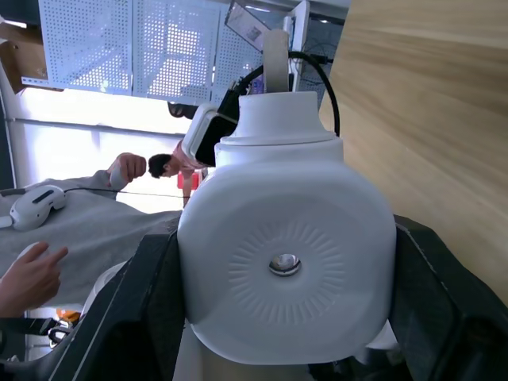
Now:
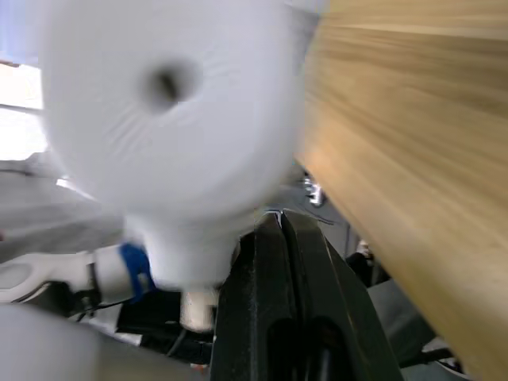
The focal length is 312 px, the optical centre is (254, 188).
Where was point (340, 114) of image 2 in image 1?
[374, 116]
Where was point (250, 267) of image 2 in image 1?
on the gripper
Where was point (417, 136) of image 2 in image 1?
[449, 139]
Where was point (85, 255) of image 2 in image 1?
hidden
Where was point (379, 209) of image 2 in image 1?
[419, 206]
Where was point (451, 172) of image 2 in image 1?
[483, 173]
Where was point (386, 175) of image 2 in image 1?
[423, 175]
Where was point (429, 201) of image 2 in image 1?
[464, 199]
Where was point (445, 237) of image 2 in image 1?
[481, 231]
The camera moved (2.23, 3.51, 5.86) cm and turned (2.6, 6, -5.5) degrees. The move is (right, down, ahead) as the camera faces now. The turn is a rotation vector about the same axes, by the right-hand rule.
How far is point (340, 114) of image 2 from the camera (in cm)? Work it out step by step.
Match in image 1: (374, 116)
Lens distortion: small
Corrected for the turn = (374, 116) rotated by (-2.6, -6, 5.5) degrees = (342, 143)
Parallax in y = 143 - 114 = 29 px
Pixels from centre = 143 - 188 = -45 px
Depth = (focal length * move down - pixels from centre * move ahead) / parallax = (312 * 3.51 - (-45) * 5.86) / 29 = (1095.12 - (-263.7)) / 29 = 1358.82 / 29 = 46.9 cm
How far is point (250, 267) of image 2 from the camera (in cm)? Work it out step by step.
Match in image 1: it moves with the camera, so can't triangulate
Depth by eye ≈ 6.6 cm
